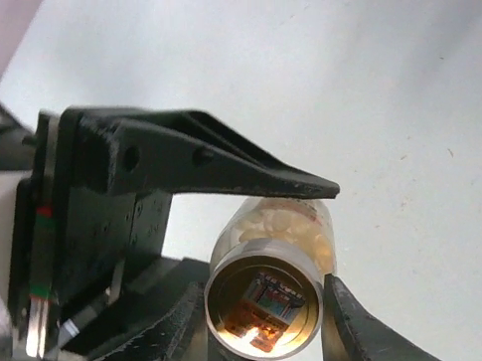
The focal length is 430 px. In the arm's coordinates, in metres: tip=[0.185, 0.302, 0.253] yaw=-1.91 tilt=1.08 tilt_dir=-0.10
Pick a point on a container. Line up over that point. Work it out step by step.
Container: pixel (271, 263)
Where the gripper would land: (383, 296)
Gap right in the picture ≈ 0.006 m (as if seen from straight overhead; perspective puts the point's pixel left of the landing spot)
Gap up in the picture ≈ 0.007 m
Picture right, in the arm's axes = (cos(yaw), sin(yaw)) = (cos(-1.91), sin(-1.91)) = (-0.333, -0.943)
Picture up, in the arm's axes = (-sin(yaw), cos(yaw)) = (0.943, -0.333)
Move = gap right × picture right + gap up × picture up = 0.006 × (-0.333, -0.943) + 0.007 × (0.943, -0.333) = (0.005, -0.008) m
Goal = tip + move = (0.185, 0.302) + (0.005, -0.008) = (0.190, 0.294) m
Distance to move = √(0.005² + (-0.008)²) = 0.009 m
Lined up before moving (within 0.02 m)? 0.009 < 0.02, so yes
